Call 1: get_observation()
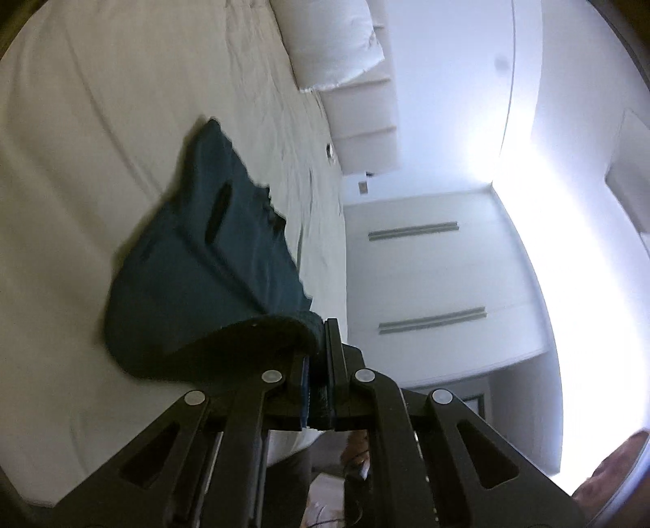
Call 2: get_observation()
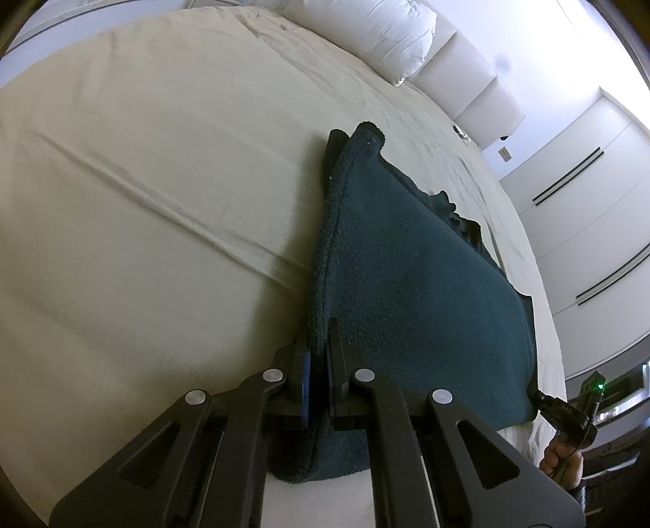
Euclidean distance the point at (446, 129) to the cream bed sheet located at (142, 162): 123.2 centimetres
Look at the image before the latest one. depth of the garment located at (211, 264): 27.1 centimetres
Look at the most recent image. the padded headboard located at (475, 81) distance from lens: 113.9 centimetres
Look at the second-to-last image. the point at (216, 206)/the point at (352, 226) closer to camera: the point at (216, 206)
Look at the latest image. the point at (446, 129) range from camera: 94.7 centimetres
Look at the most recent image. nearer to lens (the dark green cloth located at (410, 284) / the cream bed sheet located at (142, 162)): the cream bed sheet
